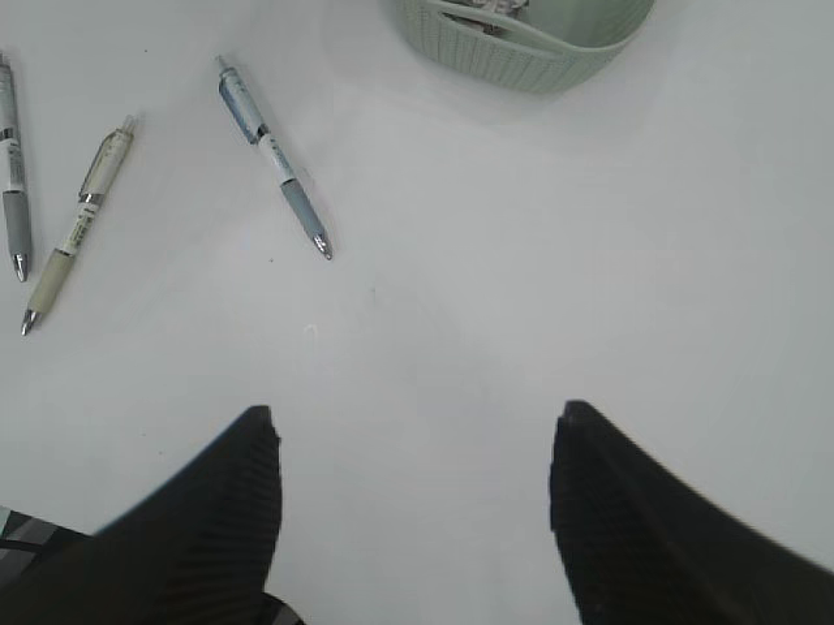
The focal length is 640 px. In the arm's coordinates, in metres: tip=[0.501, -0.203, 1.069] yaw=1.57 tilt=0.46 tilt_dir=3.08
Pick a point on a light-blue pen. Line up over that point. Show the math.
Light-blue pen: at (239, 100)
Where the gripper would land: (390, 343)
Gap right in the image ≈ -0.097 m
Gap up in the image ≈ 0.156 m
Image right, in the arm's axes = (cos(yaw), sin(yaw)) = (cos(1.57), sin(1.57)) = (0.001, 1.000)
Image up, in the arm's axes = (-sin(yaw), cos(yaw)) = (-1.000, 0.001)
Move = gap right · image right + gap up · image up = -0.097 · (0.001, 1.000) + 0.156 · (-1.000, 0.001) = (-0.156, -0.097) m
New position = tip + move = (0.501, -0.203) + (-0.156, -0.097) = (0.345, -0.300) m
Distance to move = √((-0.156)² + (-0.097)²) = 0.184 m
Already lined up (within 0.02 m)? 0.184 ≥ 0.02, so no
